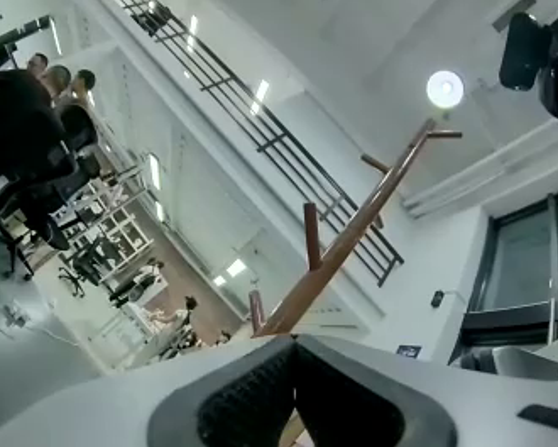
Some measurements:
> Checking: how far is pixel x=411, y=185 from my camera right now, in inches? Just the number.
180.3
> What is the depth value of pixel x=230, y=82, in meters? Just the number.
3.908
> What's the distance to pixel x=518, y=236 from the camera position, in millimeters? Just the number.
2822
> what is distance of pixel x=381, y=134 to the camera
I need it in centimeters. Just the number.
451.6
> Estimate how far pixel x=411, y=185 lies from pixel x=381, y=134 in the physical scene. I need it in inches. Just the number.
45.7
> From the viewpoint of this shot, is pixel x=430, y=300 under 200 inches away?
Yes.
